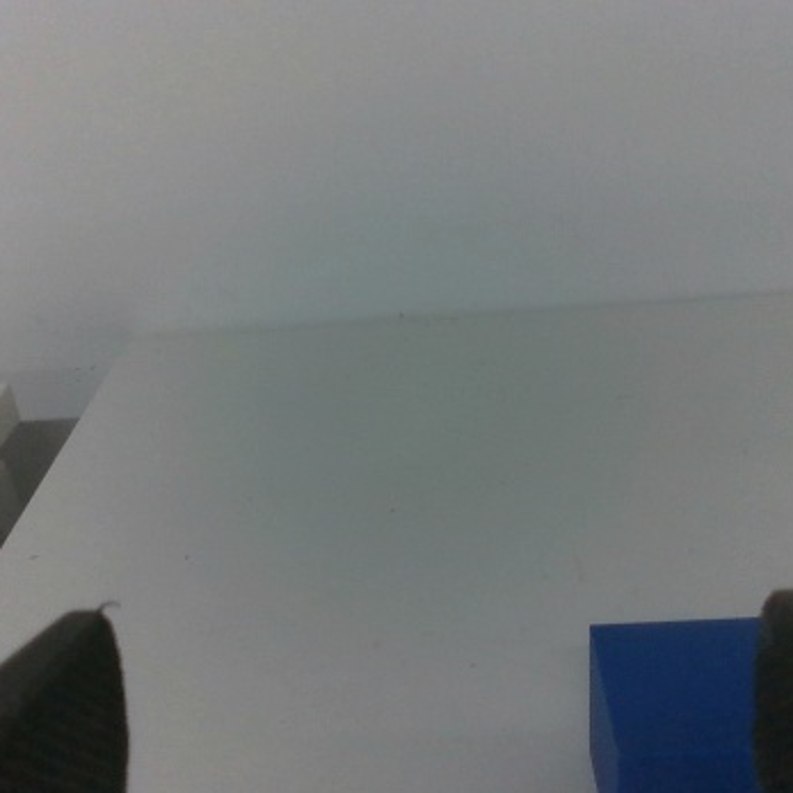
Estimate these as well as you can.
> Assess: does a 2 inches forward motion of the gripper take the fingertips past the blue cube at (677, 714)?
Nope
> I need the gripper to get away from the blue cube at (677, 714). In the image, should it go down or up?
Up
> In terms of horizontal position, does the gripper sit left of the blue cube at (677, 714)?
Yep
